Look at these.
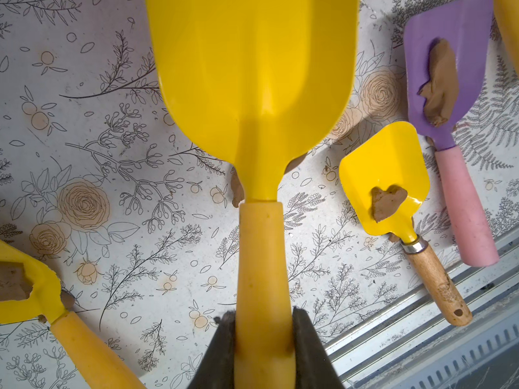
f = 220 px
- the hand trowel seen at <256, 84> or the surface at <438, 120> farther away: the surface at <438, 120>
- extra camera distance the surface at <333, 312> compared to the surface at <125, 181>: 42 millimeters
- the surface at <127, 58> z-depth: 164 millimeters
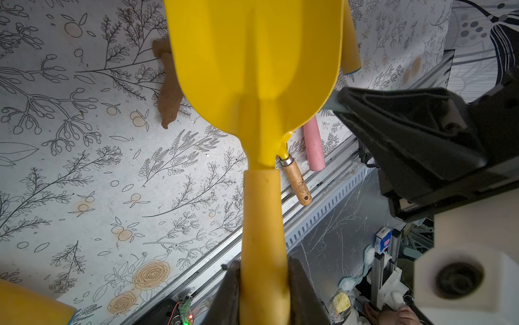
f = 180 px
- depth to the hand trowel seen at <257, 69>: 85 millimeters
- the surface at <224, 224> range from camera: 262 millimeters
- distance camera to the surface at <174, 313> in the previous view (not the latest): 207 millimeters
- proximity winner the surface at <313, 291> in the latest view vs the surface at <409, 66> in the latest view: the surface at <313, 291> in the latest view
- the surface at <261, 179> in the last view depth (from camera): 79 millimeters
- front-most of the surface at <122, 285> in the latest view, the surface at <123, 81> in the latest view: the surface at <123, 81> in the latest view
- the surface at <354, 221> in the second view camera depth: 488 millimeters
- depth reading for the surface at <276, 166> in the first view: 84 millimeters
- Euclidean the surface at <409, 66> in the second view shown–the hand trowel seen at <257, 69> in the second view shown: 484 millimeters
